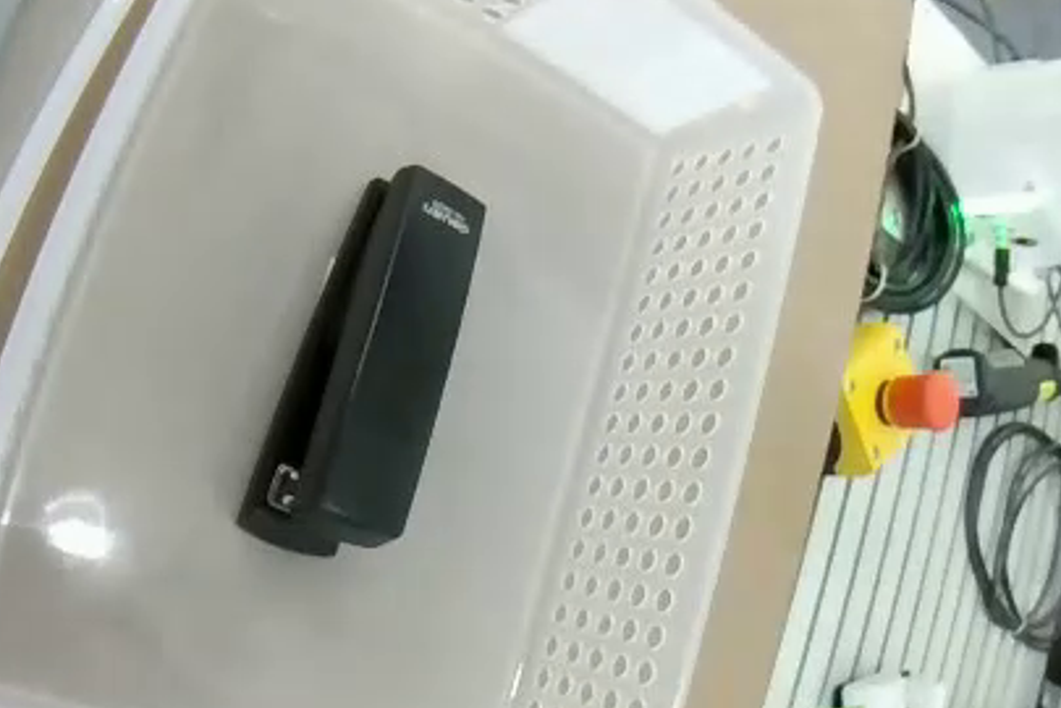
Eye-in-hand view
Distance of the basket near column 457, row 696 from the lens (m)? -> The basket near column 457, row 696 sits about 0.33 m away.
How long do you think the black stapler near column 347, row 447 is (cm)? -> It measures roughly 12 cm.
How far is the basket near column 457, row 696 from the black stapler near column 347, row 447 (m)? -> They're about 0.12 m apart.
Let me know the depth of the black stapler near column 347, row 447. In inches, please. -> Somewhere near 10 in.
